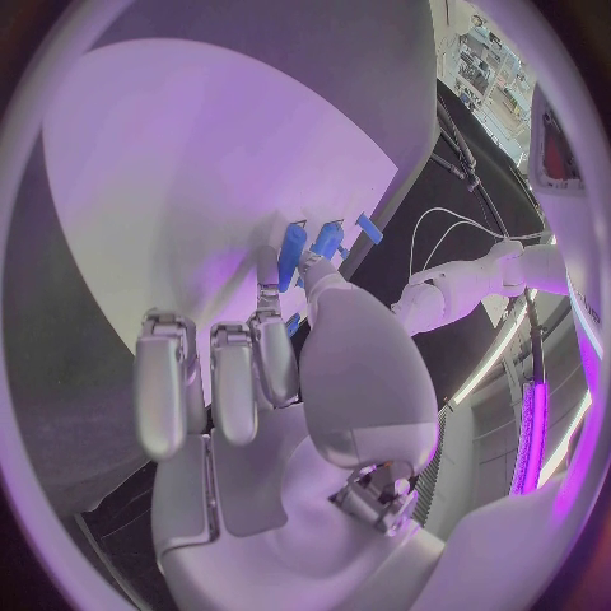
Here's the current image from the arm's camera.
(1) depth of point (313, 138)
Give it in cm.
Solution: Around 8.4 cm.
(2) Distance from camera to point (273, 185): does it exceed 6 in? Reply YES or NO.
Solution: NO.
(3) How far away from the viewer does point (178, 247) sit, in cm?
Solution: Around 6.8 cm.
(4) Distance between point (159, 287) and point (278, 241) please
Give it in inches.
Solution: Around 3.1 in.
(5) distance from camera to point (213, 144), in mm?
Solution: Around 51 mm.
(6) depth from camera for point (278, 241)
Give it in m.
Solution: Around 0.119 m.
